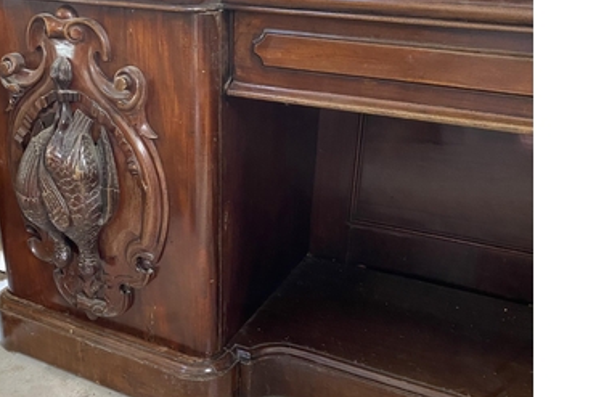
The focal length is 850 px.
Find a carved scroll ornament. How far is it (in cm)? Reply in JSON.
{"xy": [84, 164], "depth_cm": 154.5}
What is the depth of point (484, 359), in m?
1.706
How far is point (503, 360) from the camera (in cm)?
170.0
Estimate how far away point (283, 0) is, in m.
1.387
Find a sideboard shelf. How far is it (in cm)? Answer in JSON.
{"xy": [399, 356], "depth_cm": 171.1}
